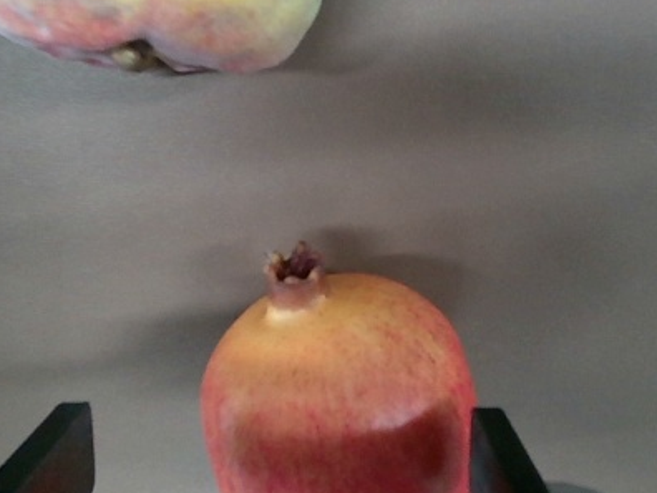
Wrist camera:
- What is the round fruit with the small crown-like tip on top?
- A pomegranate
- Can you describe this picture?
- A red and yellow pomegranate sits between two dark gripper fingers on a plain grey surface, with part of another reddish-yellow fruit at the top left.
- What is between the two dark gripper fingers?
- A pomegranate is between the gripper fingers.
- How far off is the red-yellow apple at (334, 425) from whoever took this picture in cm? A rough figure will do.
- 15cm, roughly.
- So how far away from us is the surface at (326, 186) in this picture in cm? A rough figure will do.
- That's 19cm.
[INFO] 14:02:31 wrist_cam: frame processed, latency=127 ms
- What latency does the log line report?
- The log line reports a latency of 127 ms.
